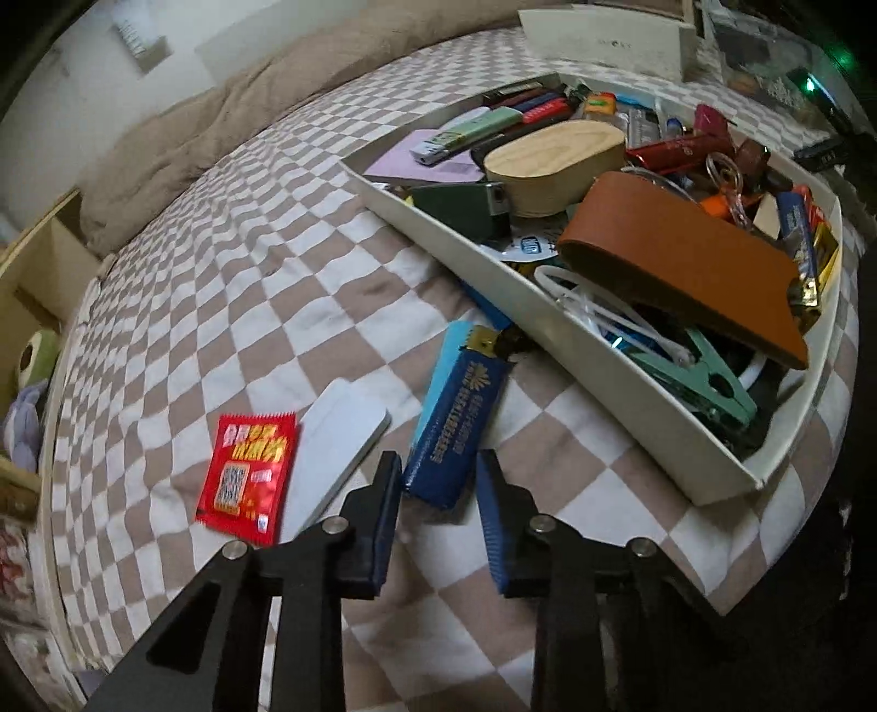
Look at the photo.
- If the red packet at (245,485) were mistakenly moved to exactly where the blue lighter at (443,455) is, would it shift to the right or left?
- right
- To start with the rightmost of the two items in the image, which should the arm pick up, the red packet at (245,485) or the blue lighter?
- the blue lighter
